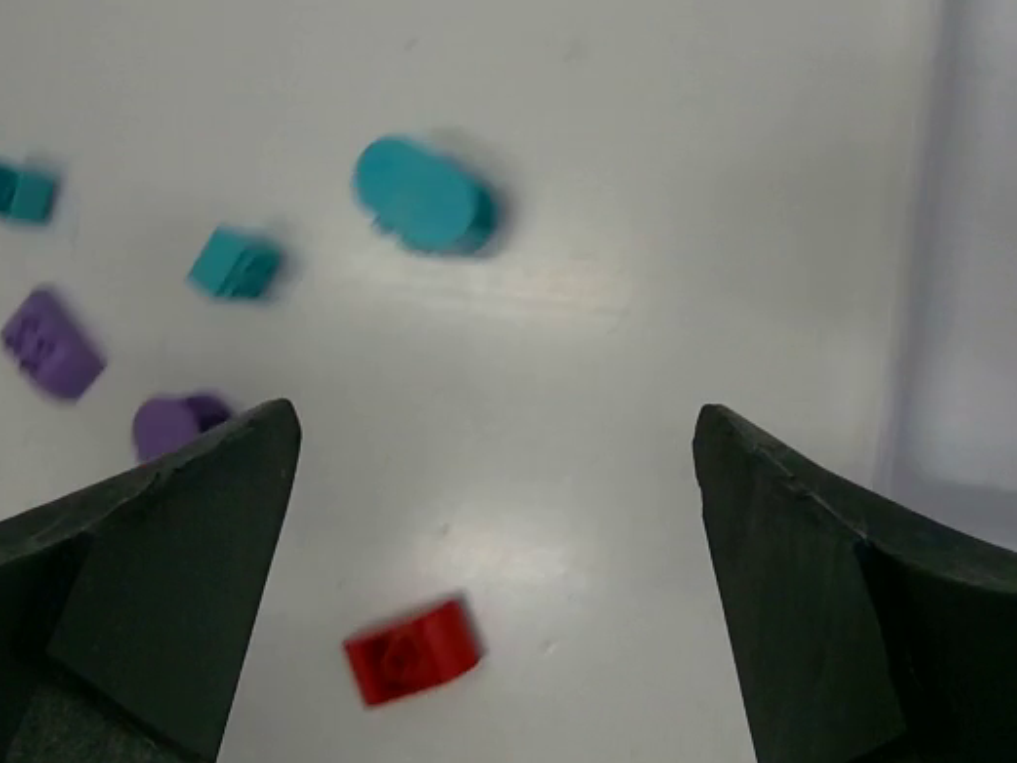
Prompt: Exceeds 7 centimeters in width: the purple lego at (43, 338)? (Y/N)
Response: N.

